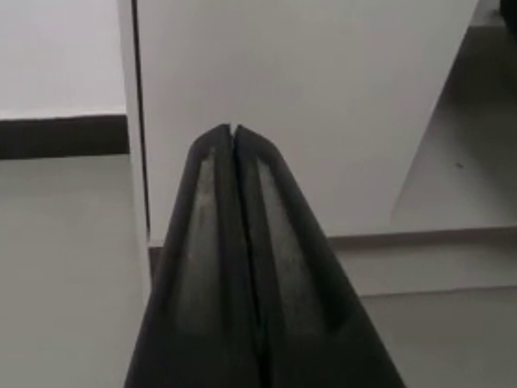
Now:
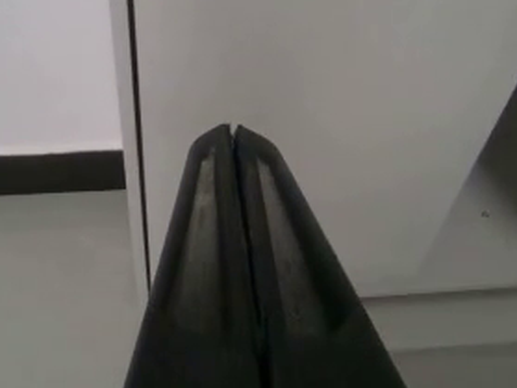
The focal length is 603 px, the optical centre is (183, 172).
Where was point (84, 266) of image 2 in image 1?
[87, 222]
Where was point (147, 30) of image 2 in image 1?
out of view
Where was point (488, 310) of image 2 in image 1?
[463, 260]
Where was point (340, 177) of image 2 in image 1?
[319, 111]
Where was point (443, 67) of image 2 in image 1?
[406, 5]
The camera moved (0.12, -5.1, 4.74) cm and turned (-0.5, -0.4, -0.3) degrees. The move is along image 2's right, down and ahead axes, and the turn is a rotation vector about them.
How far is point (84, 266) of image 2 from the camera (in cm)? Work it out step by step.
In image 1: (87, 222)
Lens distortion: small
With the camera's turn undone = (87, 222) rotated by (0.5, 0.4, 0.3) degrees = (91, 216)
Disparity in y = 216 - 266 = -50 px
Pixels from centre = 216 - 172 = 44 px
Depth = (focal length · move down - pixels from centre · move ahead) / disparity = (603 · (-5.1) - 44 · 4.74) / (-50) = (-3075.3 - 208.56) / (-50) = -3283.86 / (-50) = 65.7 cm
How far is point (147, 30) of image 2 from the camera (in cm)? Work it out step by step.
In image 1: out of view, so can't triangulate
Depth ≈ 29.1 cm
